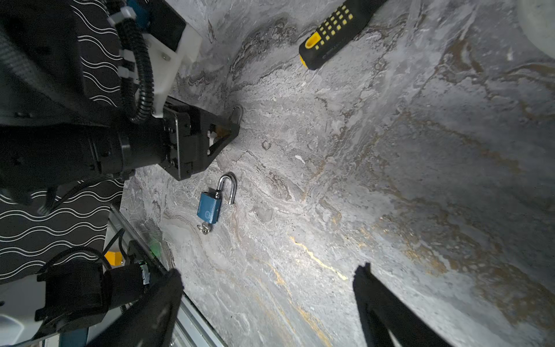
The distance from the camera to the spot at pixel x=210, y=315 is 0.274 m.
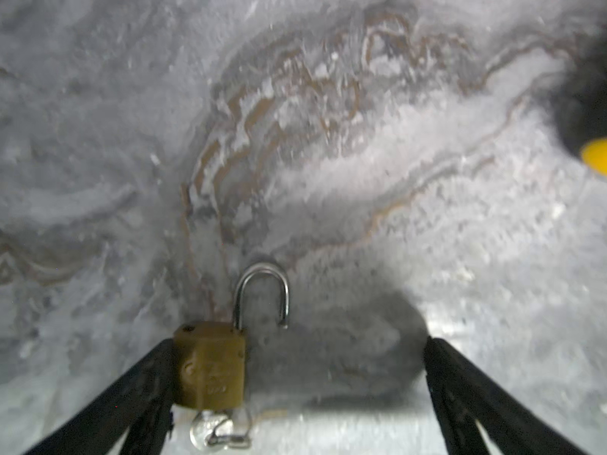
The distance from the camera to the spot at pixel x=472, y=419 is 0.078 m.
